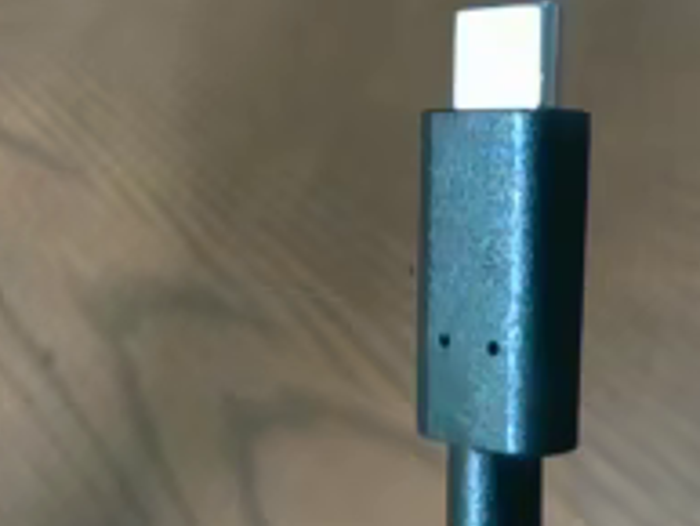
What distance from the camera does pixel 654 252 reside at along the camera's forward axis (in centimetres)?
33.9

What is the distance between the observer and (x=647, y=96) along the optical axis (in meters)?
0.360

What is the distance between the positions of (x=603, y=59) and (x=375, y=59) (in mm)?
94

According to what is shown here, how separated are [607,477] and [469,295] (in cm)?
24.7

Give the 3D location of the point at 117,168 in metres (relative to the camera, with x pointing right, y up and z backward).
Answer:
(-0.095, 0.038, -0.505)

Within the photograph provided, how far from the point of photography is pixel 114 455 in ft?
1.470

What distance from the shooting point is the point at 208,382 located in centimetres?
43.0

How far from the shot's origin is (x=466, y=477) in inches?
3.49

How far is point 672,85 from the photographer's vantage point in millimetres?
355

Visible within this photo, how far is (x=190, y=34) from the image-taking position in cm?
50.8

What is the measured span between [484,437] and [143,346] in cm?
38.2

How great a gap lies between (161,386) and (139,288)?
0.046 metres

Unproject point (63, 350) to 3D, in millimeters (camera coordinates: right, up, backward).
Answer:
(-114, -36, -487)

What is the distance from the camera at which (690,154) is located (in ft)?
1.126

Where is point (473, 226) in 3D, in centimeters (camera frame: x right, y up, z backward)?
(1.0, 0.3, -8.9)

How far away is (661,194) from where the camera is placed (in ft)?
1.129
